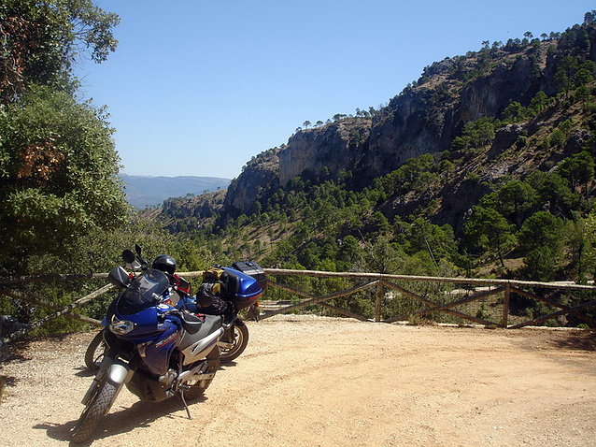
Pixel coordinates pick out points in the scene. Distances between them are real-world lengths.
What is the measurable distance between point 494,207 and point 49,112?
60341 mm

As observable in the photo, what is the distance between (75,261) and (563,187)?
53.9m

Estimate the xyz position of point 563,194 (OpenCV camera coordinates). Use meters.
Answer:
(29.71, -3.18, 53.29)

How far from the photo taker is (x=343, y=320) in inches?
365

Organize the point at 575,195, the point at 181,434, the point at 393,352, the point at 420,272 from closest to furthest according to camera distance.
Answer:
the point at 181,434 < the point at 393,352 < the point at 420,272 < the point at 575,195

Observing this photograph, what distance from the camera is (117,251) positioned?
1634cm

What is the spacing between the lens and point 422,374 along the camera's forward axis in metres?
6.10

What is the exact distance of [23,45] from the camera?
6.03m

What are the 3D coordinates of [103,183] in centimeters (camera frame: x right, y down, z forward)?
(-248, -51, 607)

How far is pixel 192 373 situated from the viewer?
462 centimetres

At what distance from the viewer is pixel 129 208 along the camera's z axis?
6613 mm

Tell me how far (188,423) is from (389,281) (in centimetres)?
588

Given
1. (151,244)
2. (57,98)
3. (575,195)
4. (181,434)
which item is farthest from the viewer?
(575,195)

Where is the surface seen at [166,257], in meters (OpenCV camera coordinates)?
(-1.50, 0.39, 5.45)

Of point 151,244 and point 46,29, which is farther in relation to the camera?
point 151,244

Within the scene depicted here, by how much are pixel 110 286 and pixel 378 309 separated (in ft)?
15.9

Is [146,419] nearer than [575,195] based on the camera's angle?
Yes

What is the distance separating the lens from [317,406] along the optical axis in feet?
16.2

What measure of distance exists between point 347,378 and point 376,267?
96.3ft

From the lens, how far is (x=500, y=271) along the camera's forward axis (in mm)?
43809

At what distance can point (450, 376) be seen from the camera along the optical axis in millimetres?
6033

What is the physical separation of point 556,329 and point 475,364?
11.0 ft

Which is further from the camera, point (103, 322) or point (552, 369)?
point (552, 369)
